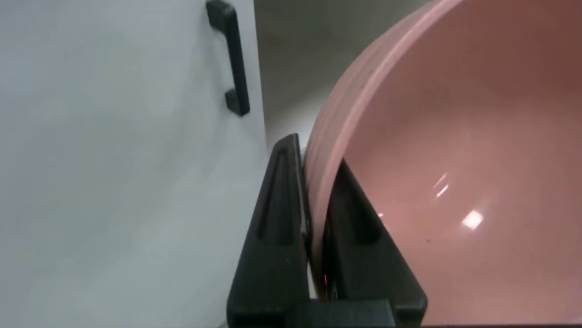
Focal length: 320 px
### Find the real distance, not the image one, between pixel column 192, row 228 and pixel column 479, row 92. Give it in cm.
33 centimetres

### Find the real distance, not the image one, between pixel column 46, row 213 and pixel column 167, row 32. Give it in cm.
16 centimetres

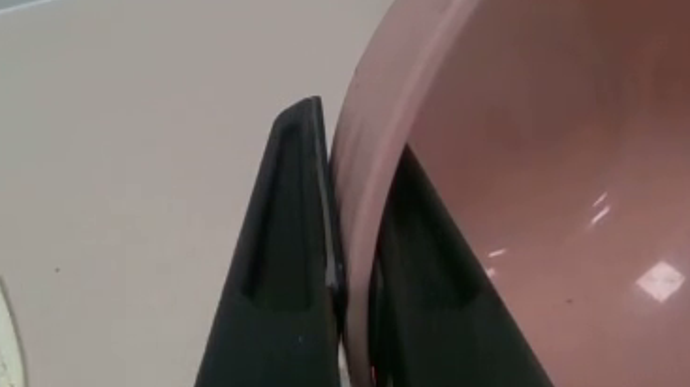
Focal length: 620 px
### Find the real distance, not the image one, between pixel column 478, row 312 and pixel column 365, row 145. Give it in cm.
3 centimetres

### Find the real distance, not the image one, between pixel column 130, row 100 and pixel column 361, row 156. Give it in cm.
53 centimetres

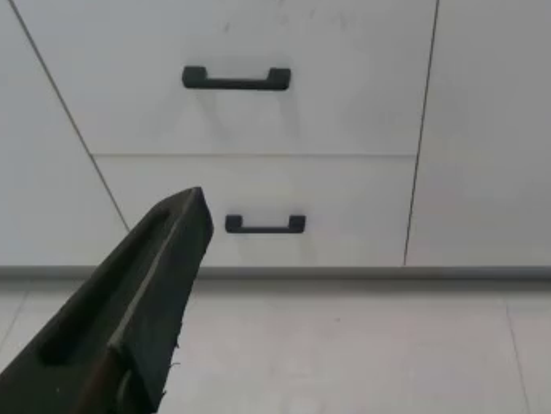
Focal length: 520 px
### Find the real distance, not the image one, between pixel column 5, row 342 and pixel column 192, row 48. Give it in cm.
58 centimetres

### Find the real distance, not the image one, between pixel column 130, row 93 and pixel column 203, row 144. Give it in cm.
9 centimetres

